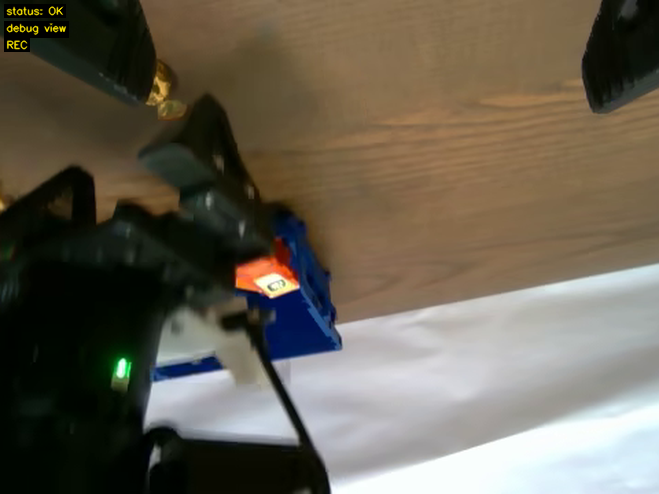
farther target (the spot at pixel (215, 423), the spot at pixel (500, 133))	spot at pixel (215, 423)
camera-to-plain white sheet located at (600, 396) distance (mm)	506
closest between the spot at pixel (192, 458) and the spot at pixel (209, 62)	spot at pixel (192, 458)
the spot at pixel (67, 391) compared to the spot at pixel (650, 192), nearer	spot at pixel (67, 391)
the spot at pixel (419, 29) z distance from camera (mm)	264
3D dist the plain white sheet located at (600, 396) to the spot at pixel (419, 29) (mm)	483
